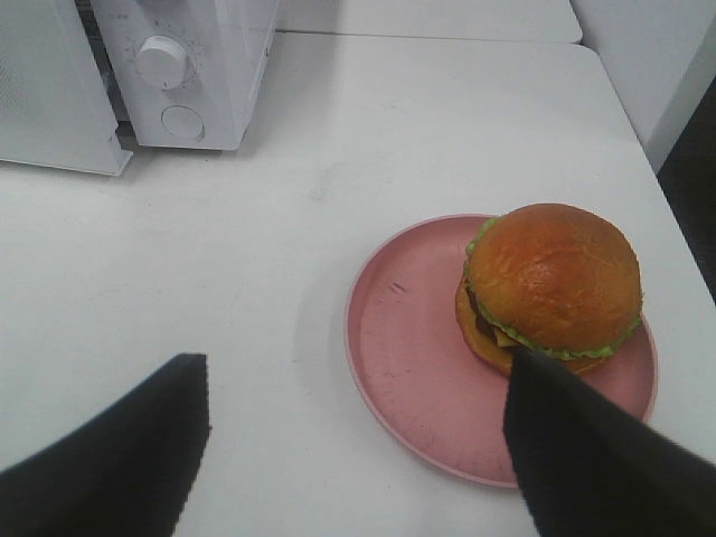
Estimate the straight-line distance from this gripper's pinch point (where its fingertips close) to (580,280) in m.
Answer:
0.232

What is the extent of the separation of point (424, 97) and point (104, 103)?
320 mm

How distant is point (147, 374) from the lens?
15.28 inches

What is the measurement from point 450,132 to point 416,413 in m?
0.310

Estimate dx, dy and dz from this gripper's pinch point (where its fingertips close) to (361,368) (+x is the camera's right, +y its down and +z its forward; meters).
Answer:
(0.002, 0.052, 0.259)

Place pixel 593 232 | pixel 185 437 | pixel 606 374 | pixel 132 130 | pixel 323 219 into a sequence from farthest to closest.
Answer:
pixel 132 130
pixel 323 219
pixel 606 374
pixel 593 232
pixel 185 437

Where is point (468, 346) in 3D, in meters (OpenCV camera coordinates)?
(0.079, 0.071, 0.399)

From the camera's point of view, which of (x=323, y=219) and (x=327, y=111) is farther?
(x=327, y=111)

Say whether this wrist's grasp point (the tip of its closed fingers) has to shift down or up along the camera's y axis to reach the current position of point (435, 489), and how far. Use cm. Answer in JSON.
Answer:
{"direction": "down", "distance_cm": 11.7}

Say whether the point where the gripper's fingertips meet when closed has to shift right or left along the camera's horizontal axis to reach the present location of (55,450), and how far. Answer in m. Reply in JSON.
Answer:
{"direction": "left", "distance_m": 0.043}

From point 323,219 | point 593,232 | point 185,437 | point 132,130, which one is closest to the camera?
point 185,437

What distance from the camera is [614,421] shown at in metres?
0.088

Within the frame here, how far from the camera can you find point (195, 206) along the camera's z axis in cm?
49.4

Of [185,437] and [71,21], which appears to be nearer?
[185,437]

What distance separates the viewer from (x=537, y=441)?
0.104 meters

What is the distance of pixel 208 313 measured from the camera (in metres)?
0.421

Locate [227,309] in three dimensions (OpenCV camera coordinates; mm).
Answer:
(-99, 48, 424)

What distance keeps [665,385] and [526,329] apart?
0.137 meters

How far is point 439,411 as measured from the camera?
1.210 ft

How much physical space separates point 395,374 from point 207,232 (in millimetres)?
205

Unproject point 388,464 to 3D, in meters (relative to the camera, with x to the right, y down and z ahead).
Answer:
(0.019, 0.137, 0.351)

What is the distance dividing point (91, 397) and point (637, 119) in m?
0.561

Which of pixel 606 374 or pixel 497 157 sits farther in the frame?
pixel 497 157

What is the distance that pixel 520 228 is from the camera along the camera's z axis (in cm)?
34.1

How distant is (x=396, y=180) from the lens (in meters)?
0.522

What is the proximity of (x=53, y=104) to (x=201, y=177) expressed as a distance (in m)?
0.130

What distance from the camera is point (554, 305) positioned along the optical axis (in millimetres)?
319
